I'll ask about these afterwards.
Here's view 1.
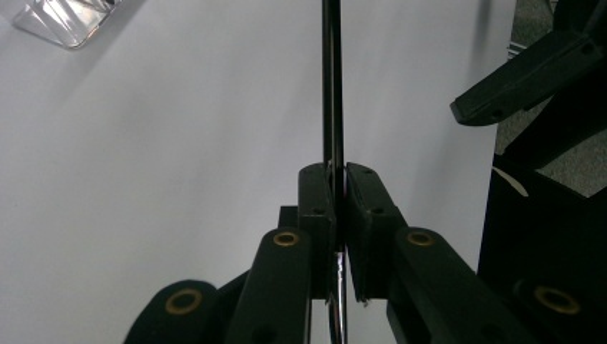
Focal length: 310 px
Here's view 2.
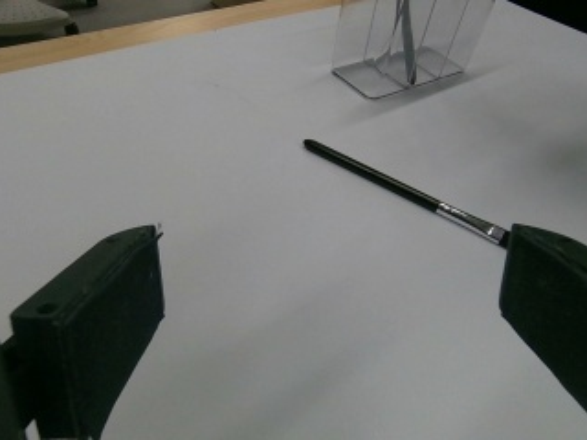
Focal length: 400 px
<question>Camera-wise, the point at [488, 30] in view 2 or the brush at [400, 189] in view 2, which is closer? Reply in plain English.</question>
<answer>That would be the brush at [400, 189] in view 2.</answer>
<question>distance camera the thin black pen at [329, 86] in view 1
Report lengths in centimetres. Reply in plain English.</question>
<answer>It's 9 cm away.</answer>
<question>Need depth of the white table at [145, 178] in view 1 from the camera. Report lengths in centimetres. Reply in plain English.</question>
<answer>Maybe 20 cm.</answer>
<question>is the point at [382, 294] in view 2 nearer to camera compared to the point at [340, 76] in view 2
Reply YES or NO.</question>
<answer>YES</answer>
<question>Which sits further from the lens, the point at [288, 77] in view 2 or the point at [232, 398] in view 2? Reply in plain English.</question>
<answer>The point at [288, 77] in view 2 sits farther back.</answer>
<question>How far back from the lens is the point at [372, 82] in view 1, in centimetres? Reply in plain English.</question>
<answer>Depth: 25 cm.</answer>
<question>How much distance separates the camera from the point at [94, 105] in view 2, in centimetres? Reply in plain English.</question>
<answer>Approximately 30 cm.</answer>
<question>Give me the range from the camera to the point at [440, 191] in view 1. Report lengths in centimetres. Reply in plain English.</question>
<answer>22 cm or so.</answer>
